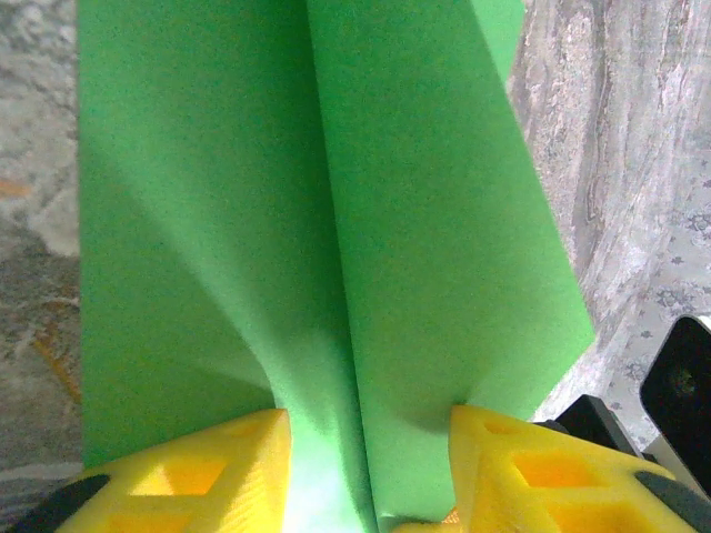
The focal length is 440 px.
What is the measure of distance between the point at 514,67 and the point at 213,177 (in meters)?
0.097

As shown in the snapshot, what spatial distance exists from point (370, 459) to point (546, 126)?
122mm

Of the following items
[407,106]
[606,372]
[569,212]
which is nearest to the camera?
[407,106]

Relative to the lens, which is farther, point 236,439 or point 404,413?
point 404,413

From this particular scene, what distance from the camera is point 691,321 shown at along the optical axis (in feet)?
0.410

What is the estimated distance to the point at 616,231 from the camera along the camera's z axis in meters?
0.295

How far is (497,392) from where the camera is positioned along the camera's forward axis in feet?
0.298

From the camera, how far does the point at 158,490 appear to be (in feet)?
0.218

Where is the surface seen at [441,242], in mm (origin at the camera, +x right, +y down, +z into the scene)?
(14, -4, 73)

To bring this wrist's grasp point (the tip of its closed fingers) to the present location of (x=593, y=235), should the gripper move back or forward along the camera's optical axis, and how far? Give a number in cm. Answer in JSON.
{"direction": "forward", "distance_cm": 15.8}

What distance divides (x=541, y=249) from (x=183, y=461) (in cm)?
6.8

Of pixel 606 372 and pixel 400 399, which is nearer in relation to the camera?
pixel 400 399

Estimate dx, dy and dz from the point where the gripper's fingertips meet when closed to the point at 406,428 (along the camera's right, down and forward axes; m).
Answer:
(0.009, 0.001, 0.006)

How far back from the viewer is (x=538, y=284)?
7.6cm

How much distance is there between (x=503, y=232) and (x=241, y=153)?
0.142ft

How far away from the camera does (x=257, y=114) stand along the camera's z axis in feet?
0.217

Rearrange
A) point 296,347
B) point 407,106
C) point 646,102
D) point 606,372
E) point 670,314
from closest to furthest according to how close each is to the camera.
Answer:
1. point 407,106
2. point 296,347
3. point 646,102
4. point 606,372
5. point 670,314

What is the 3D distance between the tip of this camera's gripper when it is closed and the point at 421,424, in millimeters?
13

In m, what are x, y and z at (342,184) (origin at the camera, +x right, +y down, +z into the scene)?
(-0.003, -0.014, 0.076)

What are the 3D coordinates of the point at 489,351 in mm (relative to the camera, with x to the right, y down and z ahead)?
(25, 16, 84)

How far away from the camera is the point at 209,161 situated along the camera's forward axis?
6.3cm

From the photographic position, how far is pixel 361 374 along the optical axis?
0.095 meters

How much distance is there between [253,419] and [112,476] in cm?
2.5

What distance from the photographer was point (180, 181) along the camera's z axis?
60mm

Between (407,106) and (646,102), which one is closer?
(407,106)

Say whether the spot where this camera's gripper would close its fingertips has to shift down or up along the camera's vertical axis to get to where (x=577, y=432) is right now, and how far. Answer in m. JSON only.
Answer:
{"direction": "down", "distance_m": 0.030}
